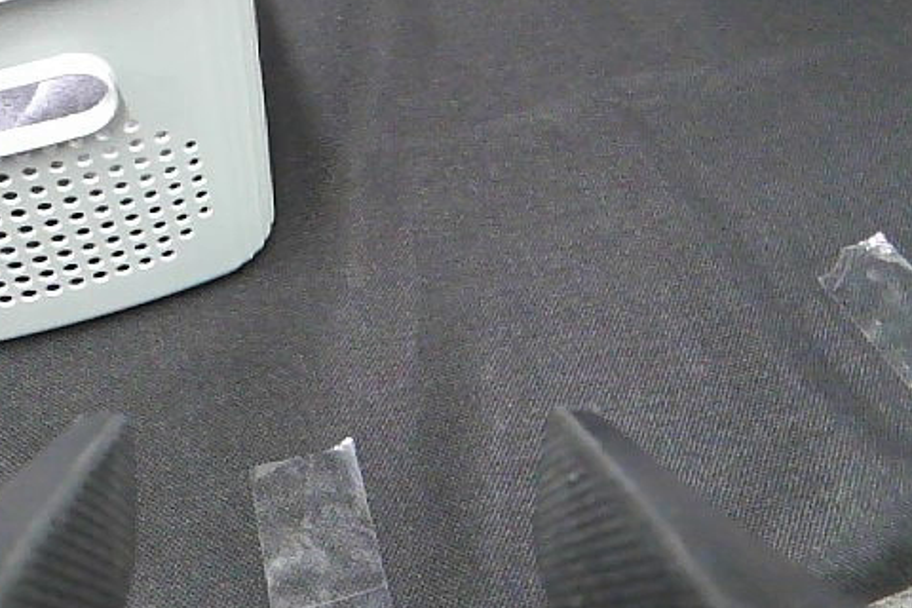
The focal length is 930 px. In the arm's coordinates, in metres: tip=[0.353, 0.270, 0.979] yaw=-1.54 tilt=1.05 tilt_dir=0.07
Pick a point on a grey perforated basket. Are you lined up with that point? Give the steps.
Grey perforated basket: at (35, 228)
Going straight down, the gripper lands: below the picture
Gap right in the picture: about -0.126 m
Gap up in the picture: about 0.186 m
Picture right, in the arm's axes = (cos(yaw), sin(yaw)) = (cos(-1.54), sin(-1.54)) = (0.031, -1.000)
Picture up, in the arm's axes = (-sin(yaw), cos(yaw)) = (1.000, 0.031)
Move = gap right * picture right + gap up * picture up = -0.126 * (0.031, -1.000) + 0.186 * (1.000, 0.031) = (0.182, 0.132) m
Goal = tip + move = (0.353, 0.270) + (0.182, 0.132) = (0.535, 0.402) m
Length of the move = sqrt(0.182^2 + 0.132^2) = 0.225 m
Lined up (within 0.02 m)? 0.225 >= 0.02, so no
